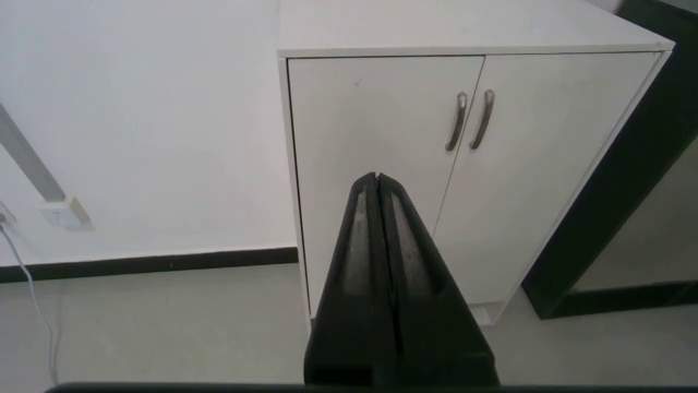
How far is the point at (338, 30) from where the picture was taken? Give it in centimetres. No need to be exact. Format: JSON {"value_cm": 40}
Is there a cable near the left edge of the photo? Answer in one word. Yes
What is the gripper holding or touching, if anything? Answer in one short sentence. The gripper isn't holding anything.
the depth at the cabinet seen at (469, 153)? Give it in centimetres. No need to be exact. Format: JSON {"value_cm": 49}
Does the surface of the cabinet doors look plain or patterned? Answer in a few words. Plain, with no pattern
